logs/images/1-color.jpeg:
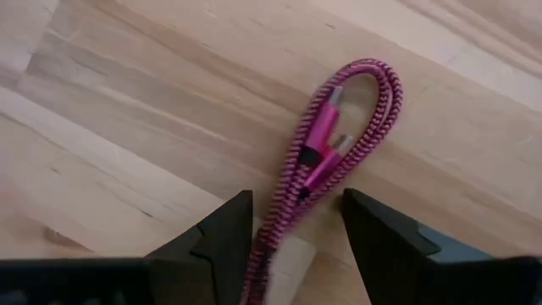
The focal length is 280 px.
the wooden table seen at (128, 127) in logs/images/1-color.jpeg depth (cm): 12.4
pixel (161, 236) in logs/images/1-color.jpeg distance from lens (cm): 12.2
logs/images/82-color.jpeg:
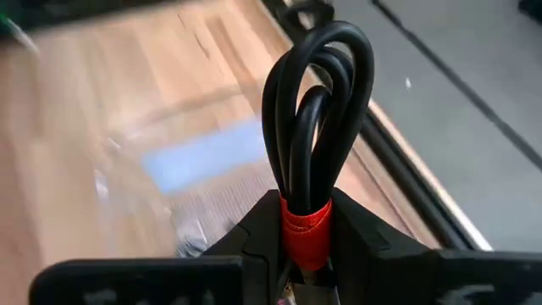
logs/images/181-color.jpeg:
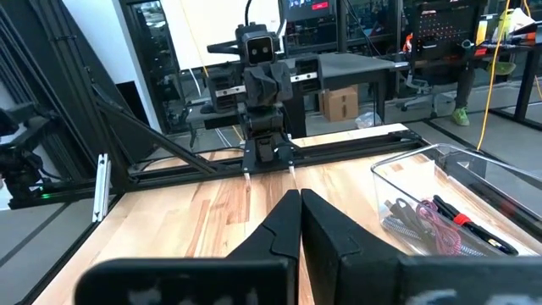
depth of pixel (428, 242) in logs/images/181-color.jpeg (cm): 36.2
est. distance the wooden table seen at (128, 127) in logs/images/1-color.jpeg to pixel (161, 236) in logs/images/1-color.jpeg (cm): 5.2
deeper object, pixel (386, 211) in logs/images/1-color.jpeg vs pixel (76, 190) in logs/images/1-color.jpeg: pixel (76, 190) in logs/images/1-color.jpeg
